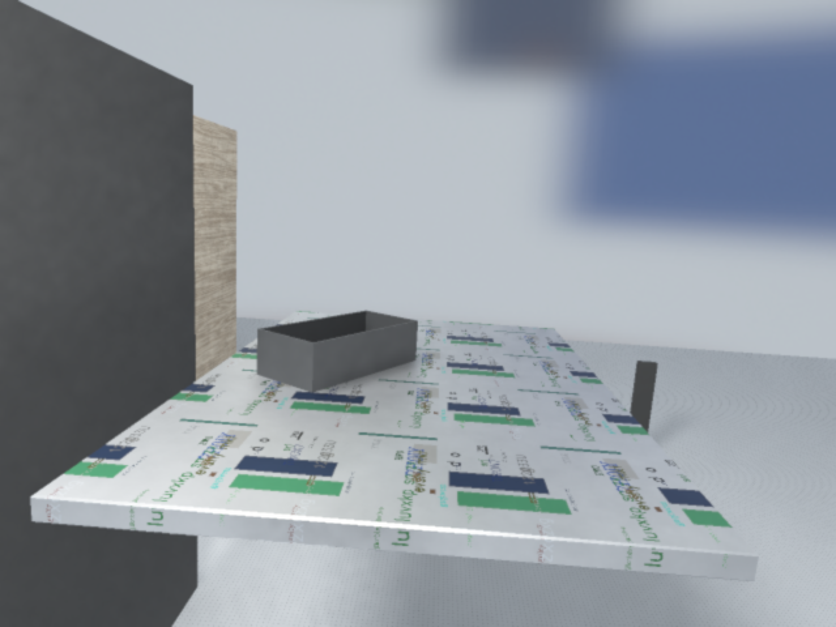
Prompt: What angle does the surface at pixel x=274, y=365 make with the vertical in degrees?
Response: 0 degrees.

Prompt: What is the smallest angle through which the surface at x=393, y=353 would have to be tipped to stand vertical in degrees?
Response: 0 degrees.

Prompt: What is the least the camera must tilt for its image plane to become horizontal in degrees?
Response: 79 degrees.

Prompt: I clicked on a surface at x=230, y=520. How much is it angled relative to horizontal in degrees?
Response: 89 degrees.

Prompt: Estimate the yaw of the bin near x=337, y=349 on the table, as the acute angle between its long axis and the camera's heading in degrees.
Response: 35 degrees.

